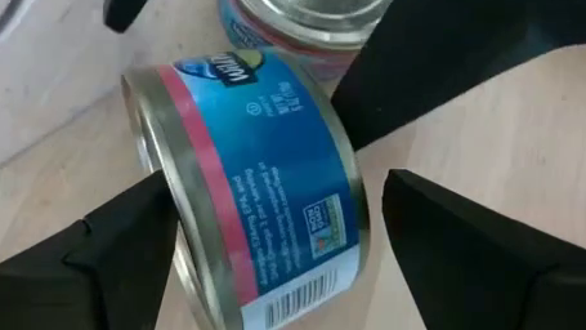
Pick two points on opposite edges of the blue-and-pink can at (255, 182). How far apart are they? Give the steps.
Real span ≈ 6.5 cm
Opposite edges: (215, 55), (298, 317)
Span in the image = √((298 − 215)² + (317 − 55)²) = 275 px
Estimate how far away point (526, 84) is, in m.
0.21
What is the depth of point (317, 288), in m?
0.10
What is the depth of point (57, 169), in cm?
16.1
